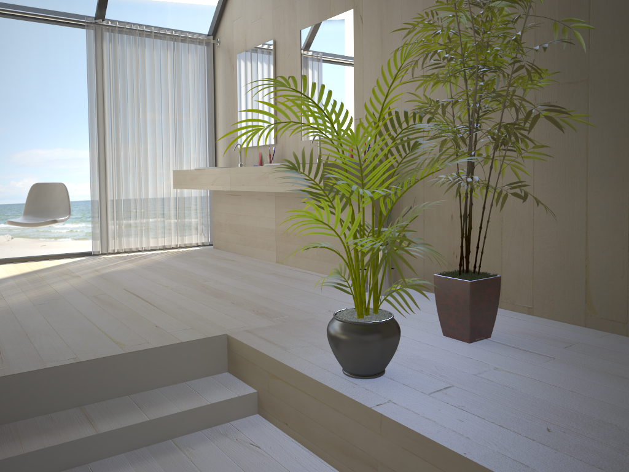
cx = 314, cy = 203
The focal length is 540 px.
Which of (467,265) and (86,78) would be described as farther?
(86,78)

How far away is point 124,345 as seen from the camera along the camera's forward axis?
2259mm

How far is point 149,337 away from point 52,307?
0.90 meters

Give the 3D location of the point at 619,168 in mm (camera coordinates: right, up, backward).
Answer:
(1302, 150, -2322)

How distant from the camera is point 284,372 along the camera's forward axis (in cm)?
202

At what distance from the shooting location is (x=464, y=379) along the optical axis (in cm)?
185

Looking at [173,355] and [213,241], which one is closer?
[173,355]

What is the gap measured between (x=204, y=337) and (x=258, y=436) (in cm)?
52

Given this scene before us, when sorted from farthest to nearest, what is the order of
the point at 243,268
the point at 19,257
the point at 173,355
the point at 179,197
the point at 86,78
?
the point at 86,78 > the point at 179,197 > the point at 19,257 > the point at 243,268 > the point at 173,355

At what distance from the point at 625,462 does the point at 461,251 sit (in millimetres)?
1067

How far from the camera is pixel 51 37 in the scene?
1381 cm

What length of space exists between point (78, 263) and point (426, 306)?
3.03 metres

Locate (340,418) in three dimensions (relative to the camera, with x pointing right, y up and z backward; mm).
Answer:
(84, -692, -1748)

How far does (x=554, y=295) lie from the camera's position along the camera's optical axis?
2.58 metres

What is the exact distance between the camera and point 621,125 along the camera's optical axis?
2309 millimetres

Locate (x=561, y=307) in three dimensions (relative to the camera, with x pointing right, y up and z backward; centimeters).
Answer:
(116, -49, -256)

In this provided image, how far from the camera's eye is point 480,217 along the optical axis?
2922 mm

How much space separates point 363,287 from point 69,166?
13906 millimetres

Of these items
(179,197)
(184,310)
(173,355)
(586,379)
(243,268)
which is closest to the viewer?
(586,379)

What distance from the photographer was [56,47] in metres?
13.9

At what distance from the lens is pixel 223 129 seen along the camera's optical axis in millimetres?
5424

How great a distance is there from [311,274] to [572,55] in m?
2.20

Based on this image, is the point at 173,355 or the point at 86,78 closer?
the point at 173,355
